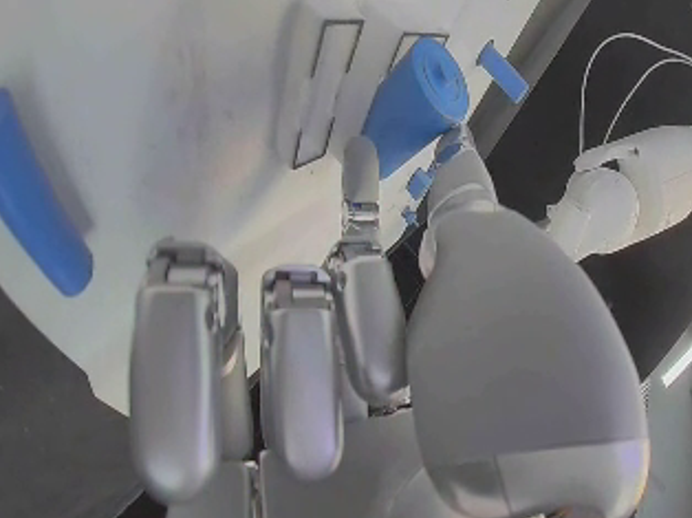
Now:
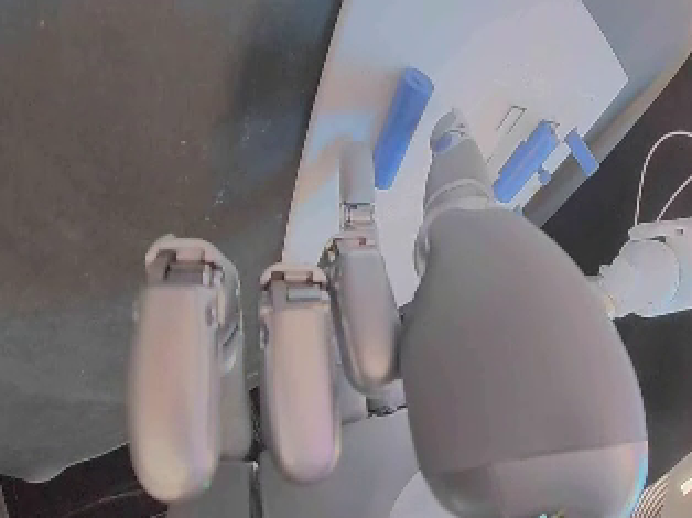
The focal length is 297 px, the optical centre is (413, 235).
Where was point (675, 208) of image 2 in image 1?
[625, 119]
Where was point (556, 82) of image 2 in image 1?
out of view
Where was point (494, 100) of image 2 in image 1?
[301, 39]
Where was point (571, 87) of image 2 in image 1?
out of view
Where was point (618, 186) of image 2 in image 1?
[558, 104]
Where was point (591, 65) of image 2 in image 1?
out of view
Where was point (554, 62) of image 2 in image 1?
out of view
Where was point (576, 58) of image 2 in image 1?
out of view
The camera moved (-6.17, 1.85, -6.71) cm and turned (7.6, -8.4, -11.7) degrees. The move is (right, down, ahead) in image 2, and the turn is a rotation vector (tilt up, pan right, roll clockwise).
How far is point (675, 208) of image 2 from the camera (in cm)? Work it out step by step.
In image 1: (625, 119)
Lens distortion: too large to triangulate
Depth ~ 56.9 cm
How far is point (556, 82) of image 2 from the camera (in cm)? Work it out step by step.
In image 1: out of view, so can't triangulate
Depth ~ 19.2 cm
